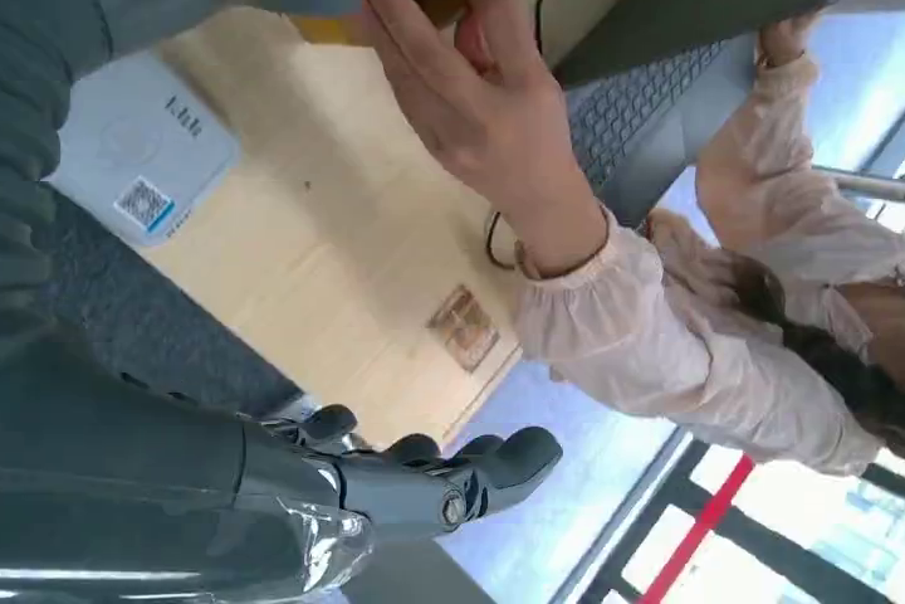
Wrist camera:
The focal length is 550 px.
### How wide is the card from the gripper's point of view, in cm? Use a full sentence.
The card is approximately 5.5 cm in width.

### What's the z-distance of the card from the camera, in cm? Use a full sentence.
The camera is separated from the card by 52.5 cm.

